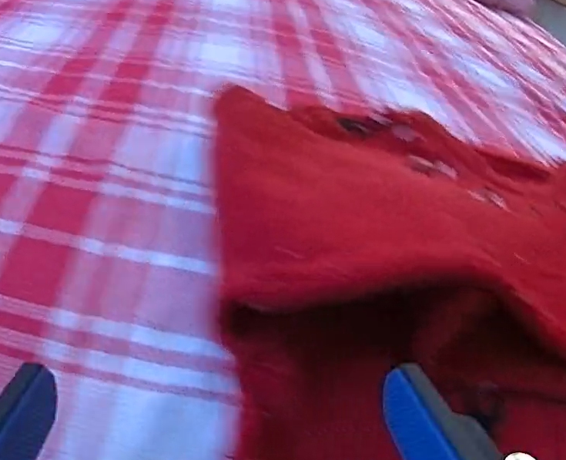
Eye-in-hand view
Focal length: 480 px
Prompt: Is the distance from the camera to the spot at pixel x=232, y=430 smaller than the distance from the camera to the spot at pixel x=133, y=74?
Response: Yes

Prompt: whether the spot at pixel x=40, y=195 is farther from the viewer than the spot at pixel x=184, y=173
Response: No

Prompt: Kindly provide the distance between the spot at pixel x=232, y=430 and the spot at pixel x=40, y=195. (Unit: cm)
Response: 13.6

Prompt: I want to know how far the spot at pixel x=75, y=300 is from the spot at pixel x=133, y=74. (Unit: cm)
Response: 20.6

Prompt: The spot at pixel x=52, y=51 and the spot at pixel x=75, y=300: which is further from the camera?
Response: spot at pixel x=52, y=51

